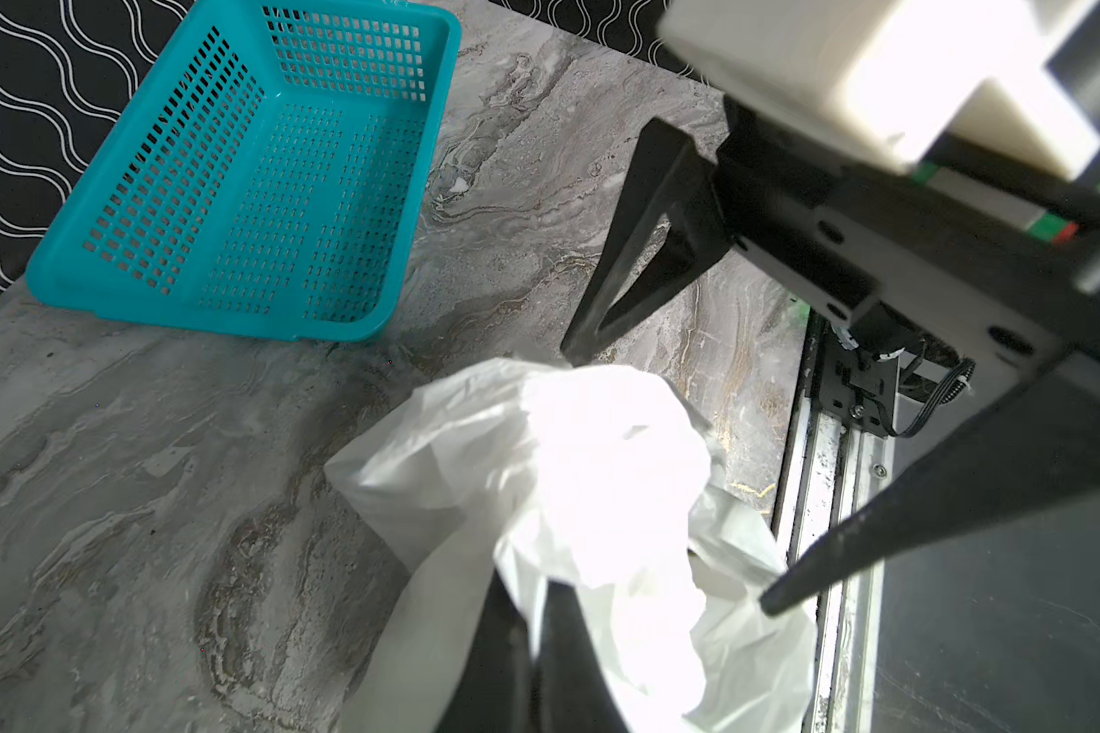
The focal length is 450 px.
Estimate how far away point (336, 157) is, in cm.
50.5
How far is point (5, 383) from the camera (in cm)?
38.1
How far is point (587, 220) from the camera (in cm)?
49.7
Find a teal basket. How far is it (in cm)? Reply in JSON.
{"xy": [251, 160], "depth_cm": 49.4}
